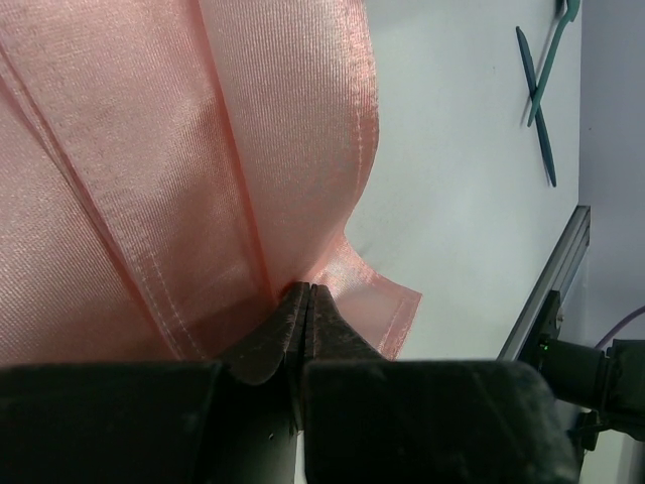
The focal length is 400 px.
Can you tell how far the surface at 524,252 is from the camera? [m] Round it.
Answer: 0.38
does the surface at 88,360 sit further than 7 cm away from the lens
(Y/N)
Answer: Y
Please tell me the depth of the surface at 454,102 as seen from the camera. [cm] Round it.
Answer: 24
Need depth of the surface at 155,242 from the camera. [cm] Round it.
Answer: 11
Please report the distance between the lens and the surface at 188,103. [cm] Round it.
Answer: 11
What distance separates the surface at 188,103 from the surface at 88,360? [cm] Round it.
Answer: 7
